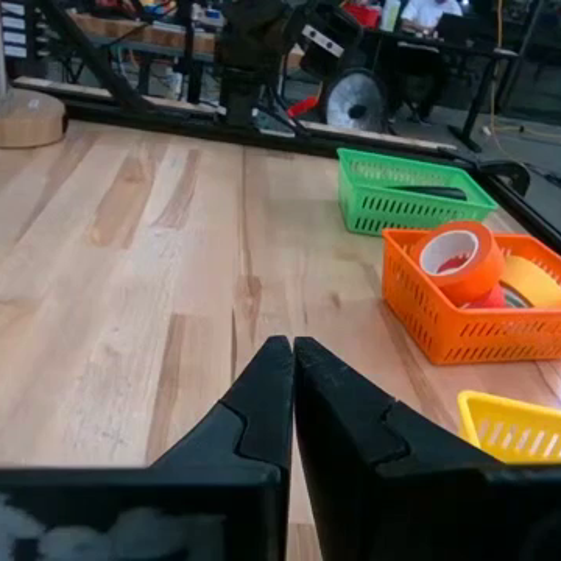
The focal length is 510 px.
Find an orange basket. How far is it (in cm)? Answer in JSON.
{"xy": [460, 335], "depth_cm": 33.9}
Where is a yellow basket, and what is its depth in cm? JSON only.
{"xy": [525, 433], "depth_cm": 25.4}
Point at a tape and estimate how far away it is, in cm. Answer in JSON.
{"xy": [455, 256], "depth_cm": 36.8}
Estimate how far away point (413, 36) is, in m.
4.045
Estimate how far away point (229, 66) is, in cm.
67.3
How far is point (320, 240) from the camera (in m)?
0.500
